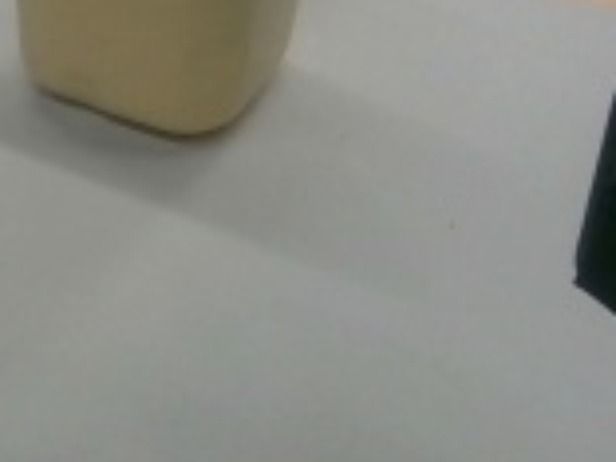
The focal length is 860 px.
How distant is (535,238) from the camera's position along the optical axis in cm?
27.8

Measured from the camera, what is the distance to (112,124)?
0.944 feet

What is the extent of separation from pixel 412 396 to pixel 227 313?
0.162 ft

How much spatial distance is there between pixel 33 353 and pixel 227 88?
0.110 m

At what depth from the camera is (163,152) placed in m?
0.280

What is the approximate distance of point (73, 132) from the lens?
28.0 centimetres

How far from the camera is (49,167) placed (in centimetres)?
26.4

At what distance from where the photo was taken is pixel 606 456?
0.732ft

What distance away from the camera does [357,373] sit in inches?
8.92

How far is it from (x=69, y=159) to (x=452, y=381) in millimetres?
130

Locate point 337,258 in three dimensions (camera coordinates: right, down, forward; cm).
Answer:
(0.7, 0.7, 25.7)

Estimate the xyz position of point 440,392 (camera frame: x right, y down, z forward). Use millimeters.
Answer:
(30, 39, 227)

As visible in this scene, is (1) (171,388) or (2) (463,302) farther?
(2) (463,302)

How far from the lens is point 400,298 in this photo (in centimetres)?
25.0

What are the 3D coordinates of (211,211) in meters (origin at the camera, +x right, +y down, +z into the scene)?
(-0.030, -0.006, 0.263)

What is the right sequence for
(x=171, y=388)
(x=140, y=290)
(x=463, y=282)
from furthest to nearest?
(x=463, y=282) → (x=140, y=290) → (x=171, y=388)

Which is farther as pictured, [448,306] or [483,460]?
[448,306]

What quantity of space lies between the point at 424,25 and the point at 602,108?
0.077 m

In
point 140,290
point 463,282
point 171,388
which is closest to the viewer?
point 171,388

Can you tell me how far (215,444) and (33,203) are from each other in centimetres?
9.5

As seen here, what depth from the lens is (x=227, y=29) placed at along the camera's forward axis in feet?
0.851

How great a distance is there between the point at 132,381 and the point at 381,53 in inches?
7.57
